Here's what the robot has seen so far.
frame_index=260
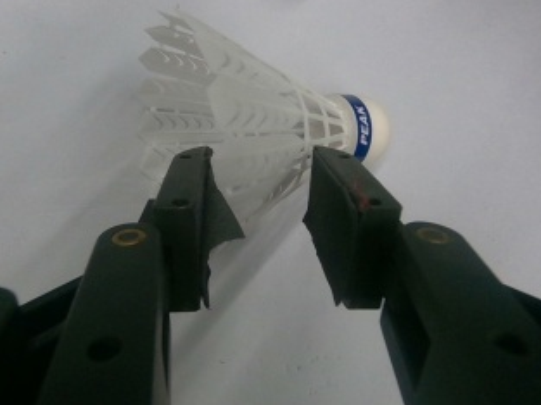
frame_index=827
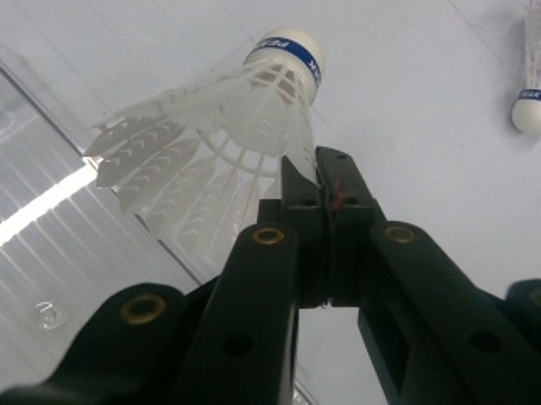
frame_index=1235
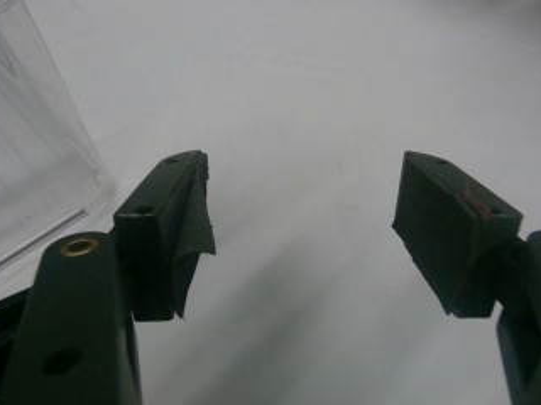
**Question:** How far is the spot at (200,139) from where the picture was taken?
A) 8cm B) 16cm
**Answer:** B

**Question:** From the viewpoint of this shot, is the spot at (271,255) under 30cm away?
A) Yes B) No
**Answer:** A

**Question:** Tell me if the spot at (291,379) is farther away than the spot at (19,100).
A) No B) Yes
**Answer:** A

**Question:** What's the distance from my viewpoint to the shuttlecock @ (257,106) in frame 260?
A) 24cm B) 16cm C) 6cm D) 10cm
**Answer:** D

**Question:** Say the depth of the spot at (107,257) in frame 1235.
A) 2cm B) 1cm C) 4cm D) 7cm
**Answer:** D

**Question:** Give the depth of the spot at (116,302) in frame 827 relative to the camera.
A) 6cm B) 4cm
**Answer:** A

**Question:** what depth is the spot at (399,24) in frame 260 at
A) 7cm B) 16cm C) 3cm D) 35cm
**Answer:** B

